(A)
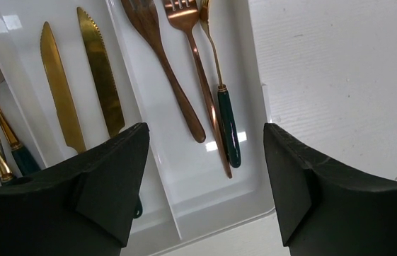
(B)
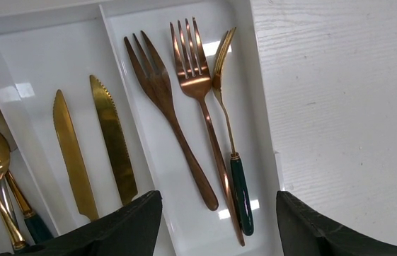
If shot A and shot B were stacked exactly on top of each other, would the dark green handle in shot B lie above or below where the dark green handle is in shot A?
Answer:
below
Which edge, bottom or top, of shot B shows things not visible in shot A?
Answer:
top
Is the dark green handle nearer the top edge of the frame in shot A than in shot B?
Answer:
yes
